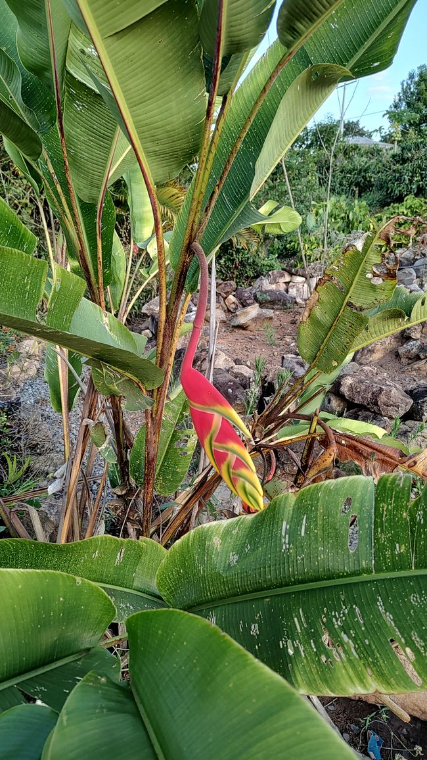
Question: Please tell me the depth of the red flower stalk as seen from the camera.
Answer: 84.9 centimeters

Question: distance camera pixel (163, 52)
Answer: 92.0 centimeters

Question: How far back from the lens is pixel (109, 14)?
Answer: 84.7 centimeters

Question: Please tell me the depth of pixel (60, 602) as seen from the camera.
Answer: 92.1 centimeters

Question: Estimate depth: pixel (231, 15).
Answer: 85.5 centimeters

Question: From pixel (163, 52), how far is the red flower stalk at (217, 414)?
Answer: 63.9 centimeters

